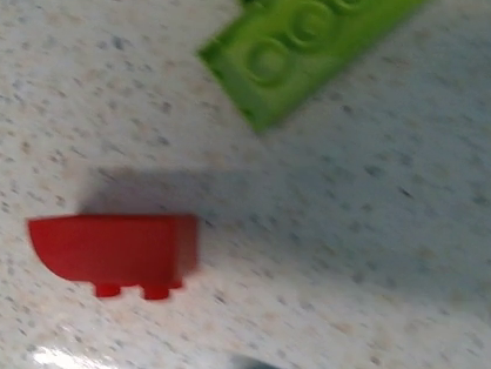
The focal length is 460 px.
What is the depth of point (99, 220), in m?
0.137
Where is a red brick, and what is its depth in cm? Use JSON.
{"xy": [116, 249], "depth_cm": 13.4}
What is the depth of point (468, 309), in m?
0.141
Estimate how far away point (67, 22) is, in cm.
16.7
